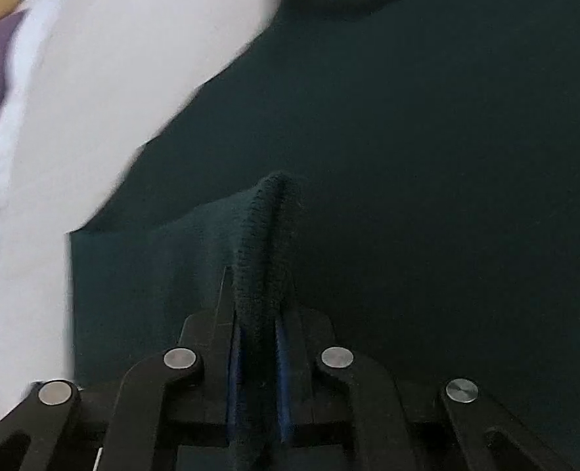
The range offset of point (297, 332) beyond point (180, 402) is 21 millimetres.
Checking point (297, 413) against point (5, 94), the one with less depth is point (297, 413).
The distance of point (326, 410) from point (5, 94) is about 1155 millimetres.
Of point (3, 119) and point (326, 410), the shallower in depth is point (326, 410).
From where the picture was taken, point (85, 449) is about 64 millimetres away.
